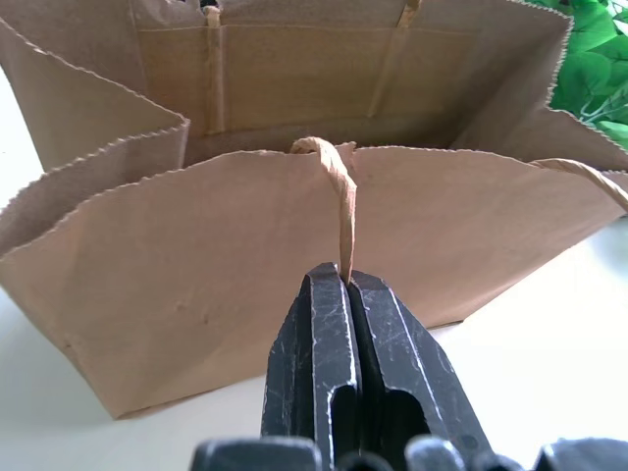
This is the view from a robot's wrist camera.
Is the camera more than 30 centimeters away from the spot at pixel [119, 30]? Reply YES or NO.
NO.

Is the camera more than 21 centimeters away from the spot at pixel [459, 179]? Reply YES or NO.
NO.

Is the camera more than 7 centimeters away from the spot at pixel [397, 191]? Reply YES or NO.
YES.

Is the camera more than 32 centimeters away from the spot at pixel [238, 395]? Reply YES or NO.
NO.

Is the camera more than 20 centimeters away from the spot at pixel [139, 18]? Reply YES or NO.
NO.

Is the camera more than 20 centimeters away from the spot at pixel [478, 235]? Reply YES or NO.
NO.

